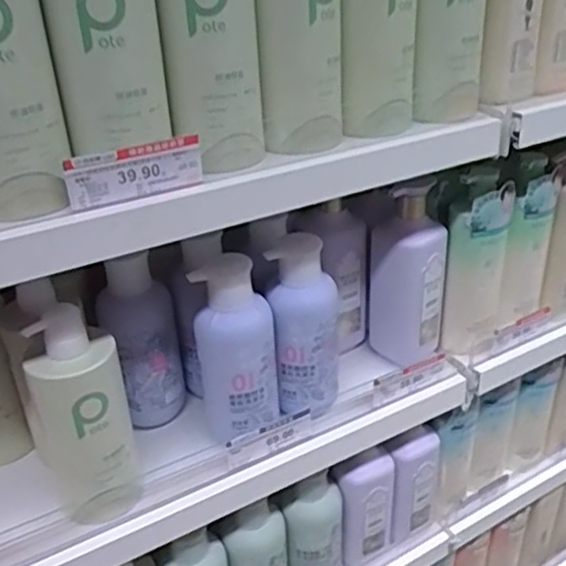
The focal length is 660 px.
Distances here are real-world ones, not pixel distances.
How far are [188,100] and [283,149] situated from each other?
9.3 centimetres

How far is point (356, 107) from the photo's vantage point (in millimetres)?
600

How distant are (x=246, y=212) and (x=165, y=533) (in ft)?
1.101

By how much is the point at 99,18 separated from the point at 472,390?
0.610 metres

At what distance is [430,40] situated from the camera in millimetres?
600

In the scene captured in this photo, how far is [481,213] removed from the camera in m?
0.747

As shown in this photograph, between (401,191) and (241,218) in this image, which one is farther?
(401,191)

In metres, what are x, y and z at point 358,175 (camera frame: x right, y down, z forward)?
(0.067, -0.095, 0.581)

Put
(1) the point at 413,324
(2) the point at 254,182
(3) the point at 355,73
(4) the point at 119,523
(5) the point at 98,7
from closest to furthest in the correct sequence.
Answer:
(5) the point at 98,7 < (2) the point at 254,182 < (3) the point at 355,73 < (4) the point at 119,523 < (1) the point at 413,324

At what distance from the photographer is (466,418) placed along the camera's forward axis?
2.944ft

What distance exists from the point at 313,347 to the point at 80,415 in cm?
24.5

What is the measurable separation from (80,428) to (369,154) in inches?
13.75

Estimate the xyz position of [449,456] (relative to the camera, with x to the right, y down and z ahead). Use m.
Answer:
(0.233, 0.243, 0.923)

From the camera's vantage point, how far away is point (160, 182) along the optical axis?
50.8cm

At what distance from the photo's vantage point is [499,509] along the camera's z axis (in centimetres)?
102.3

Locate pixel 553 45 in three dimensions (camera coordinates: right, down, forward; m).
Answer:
(0.281, -0.246, 0.672)

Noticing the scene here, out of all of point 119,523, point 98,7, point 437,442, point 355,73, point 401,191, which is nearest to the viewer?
point 98,7

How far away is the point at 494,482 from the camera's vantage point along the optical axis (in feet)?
3.300

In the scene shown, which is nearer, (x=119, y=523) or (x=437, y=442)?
(x=119, y=523)

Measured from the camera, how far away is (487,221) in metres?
0.756

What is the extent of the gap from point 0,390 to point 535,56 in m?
0.642

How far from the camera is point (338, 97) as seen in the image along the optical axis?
0.583m

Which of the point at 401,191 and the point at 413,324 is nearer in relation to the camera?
the point at 401,191
